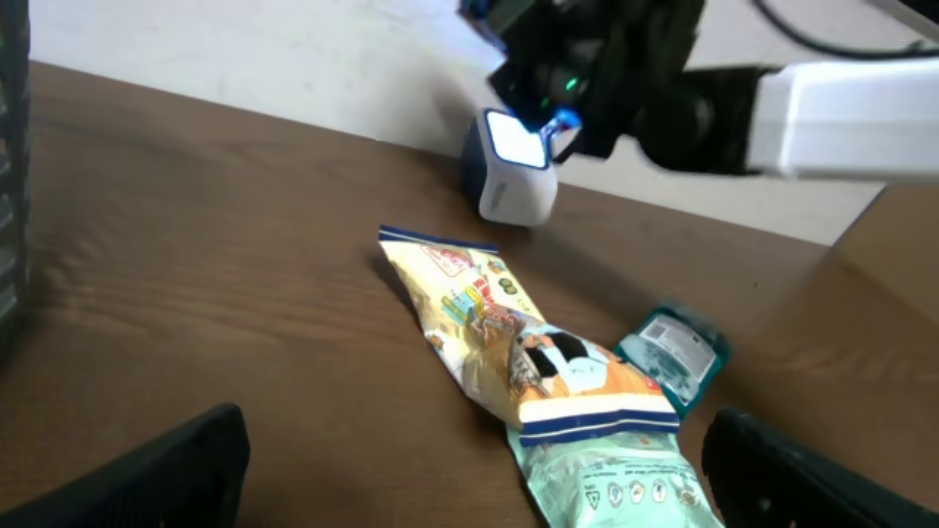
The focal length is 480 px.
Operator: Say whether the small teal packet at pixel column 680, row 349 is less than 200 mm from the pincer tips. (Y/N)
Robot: N
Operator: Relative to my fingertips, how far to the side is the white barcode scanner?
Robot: It's 37 mm right.
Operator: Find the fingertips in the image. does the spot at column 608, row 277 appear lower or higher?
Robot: The spot at column 608, row 277 is higher in the image.
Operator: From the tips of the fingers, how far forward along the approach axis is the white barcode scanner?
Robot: 408 mm or so.
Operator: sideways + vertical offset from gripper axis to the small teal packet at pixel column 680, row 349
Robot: Move 165 mm right and 155 mm down.
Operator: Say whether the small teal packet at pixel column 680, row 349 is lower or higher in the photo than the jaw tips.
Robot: In the photo, the small teal packet at pixel column 680, row 349 appears higher than the jaw tips.
